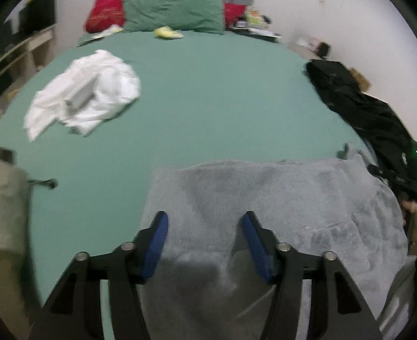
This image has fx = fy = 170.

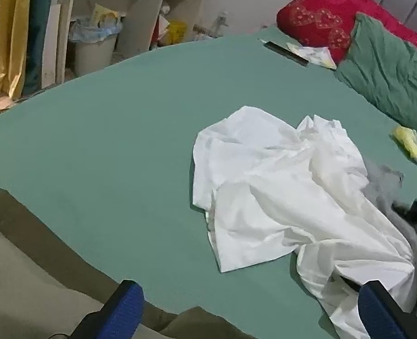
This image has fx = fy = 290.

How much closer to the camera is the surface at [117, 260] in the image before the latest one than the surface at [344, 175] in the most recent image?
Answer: 25.8 cm
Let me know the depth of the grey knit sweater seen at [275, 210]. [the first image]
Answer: around 14.8 cm
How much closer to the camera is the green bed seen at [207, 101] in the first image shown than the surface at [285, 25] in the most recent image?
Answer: 72.2 cm
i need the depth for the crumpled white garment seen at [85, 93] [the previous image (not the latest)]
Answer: around 20.9 cm
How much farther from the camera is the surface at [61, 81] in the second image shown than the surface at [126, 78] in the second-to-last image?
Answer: 89.8 cm
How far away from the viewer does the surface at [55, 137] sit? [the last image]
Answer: around 29.0 cm
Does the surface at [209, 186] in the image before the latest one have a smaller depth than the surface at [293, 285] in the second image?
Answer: yes
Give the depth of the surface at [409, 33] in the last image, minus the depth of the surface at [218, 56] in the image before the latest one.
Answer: 43.9 cm
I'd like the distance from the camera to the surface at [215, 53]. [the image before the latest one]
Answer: around 49.1 cm
